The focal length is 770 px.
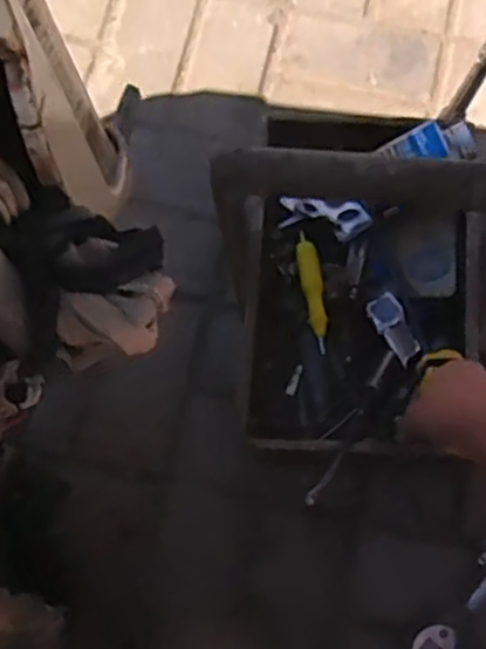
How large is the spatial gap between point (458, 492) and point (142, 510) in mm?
319

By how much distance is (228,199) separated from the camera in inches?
24.50

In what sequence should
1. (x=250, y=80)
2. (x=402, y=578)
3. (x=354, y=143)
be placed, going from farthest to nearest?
(x=250, y=80) > (x=354, y=143) > (x=402, y=578)

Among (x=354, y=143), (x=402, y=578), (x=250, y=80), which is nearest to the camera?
(x=402, y=578)

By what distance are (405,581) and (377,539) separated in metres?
0.050

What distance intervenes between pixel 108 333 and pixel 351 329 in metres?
0.485

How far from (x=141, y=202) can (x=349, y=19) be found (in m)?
0.355

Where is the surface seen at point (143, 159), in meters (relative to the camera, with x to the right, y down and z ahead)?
(-0.105, -0.173, 0.899)

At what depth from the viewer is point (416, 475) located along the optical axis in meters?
0.730

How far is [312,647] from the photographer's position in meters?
0.693

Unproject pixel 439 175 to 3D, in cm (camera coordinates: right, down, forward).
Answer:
(14.6, -10.7, 57.7)

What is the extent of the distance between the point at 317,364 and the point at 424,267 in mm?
148

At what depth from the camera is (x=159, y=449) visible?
812mm

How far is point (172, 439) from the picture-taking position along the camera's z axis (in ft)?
2.687

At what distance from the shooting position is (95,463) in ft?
2.580

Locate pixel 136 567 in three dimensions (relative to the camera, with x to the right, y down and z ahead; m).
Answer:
(-0.105, 0.243, 0.752)

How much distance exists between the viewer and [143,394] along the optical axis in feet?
2.710

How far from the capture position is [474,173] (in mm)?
575

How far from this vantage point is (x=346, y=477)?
731 mm

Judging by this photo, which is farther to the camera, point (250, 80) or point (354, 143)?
point (250, 80)

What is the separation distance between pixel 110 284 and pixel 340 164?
29.2 centimetres
